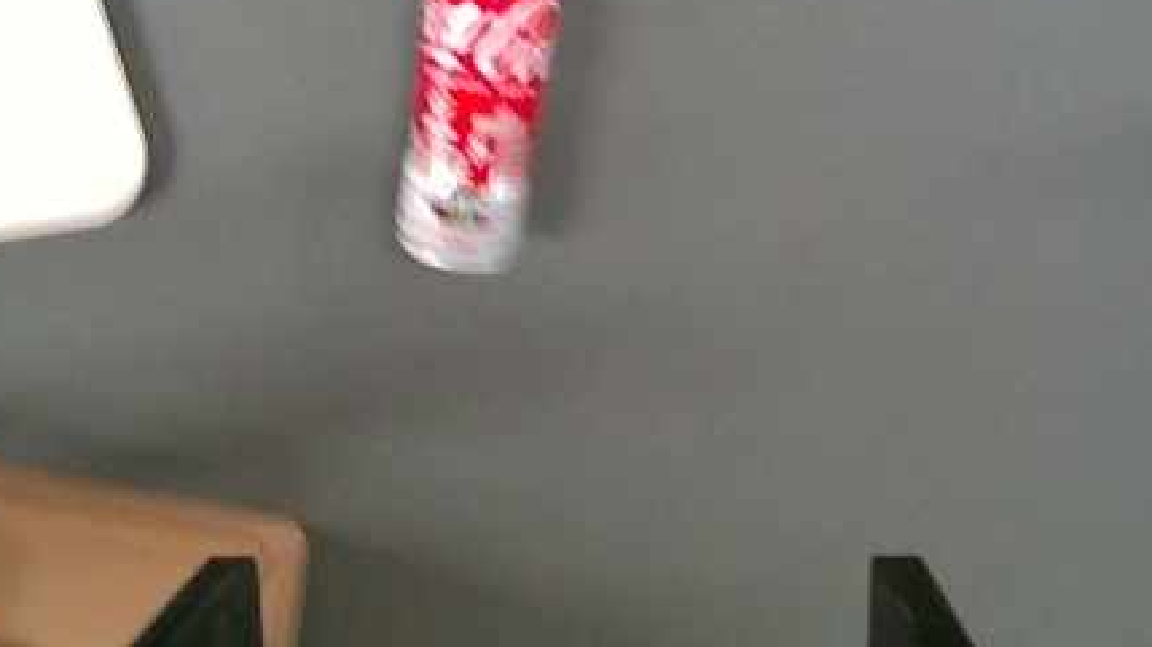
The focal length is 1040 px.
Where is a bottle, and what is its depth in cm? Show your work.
Location: (490, 6)
Edge pixels: (422, 25), (550, 41)
Size in pixels = sqrt((550 - 422)^2 + (41 - 25)^2) = 129 px
Physical size: about 5.0 cm
Depth = focal length * physical size / size in pixels = 1040 * 5.0 / 129 = 40.3 cm
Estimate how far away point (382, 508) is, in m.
0.52
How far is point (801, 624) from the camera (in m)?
0.55
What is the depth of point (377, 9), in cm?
44.1
